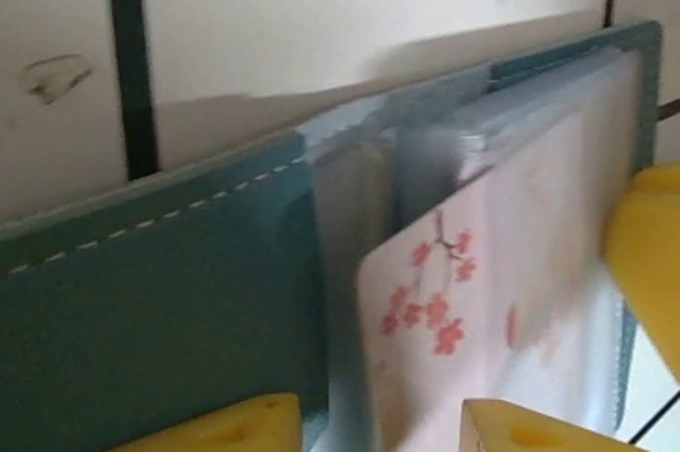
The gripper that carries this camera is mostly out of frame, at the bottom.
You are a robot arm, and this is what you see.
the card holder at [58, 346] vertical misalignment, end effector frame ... up by 1 inch
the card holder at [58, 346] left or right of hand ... left
